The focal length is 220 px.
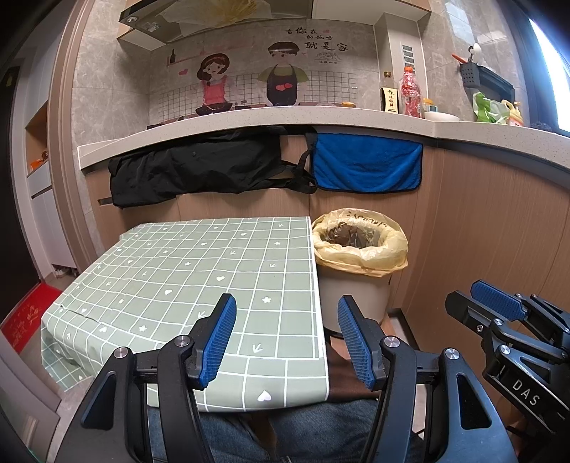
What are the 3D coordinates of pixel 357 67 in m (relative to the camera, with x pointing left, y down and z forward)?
(-0.382, -0.930, 0.867)

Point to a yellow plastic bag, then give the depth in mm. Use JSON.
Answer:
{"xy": [360, 256], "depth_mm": 433}

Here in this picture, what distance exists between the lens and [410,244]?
2.245ft

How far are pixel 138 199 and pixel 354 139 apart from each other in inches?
28.70

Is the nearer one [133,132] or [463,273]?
[463,273]

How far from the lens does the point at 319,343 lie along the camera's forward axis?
259 millimetres

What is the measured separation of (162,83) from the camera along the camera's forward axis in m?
0.937

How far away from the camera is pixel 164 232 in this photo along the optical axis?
0.611 meters

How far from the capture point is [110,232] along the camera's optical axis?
0.749m

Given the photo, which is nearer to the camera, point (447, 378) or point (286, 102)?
point (447, 378)

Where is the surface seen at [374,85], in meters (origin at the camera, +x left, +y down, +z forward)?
(-0.480, -0.842, 0.903)

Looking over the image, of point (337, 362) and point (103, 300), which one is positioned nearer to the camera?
point (337, 362)

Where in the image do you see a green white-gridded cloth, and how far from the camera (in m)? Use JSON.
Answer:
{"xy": [185, 271], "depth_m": 0.416}

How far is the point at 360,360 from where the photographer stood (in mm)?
77

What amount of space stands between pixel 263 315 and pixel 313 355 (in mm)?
99

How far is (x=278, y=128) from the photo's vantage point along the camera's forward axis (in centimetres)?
53.7

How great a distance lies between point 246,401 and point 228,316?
165mm

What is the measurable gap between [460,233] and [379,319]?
336 millimetres

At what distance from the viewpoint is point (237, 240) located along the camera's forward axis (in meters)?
0.533
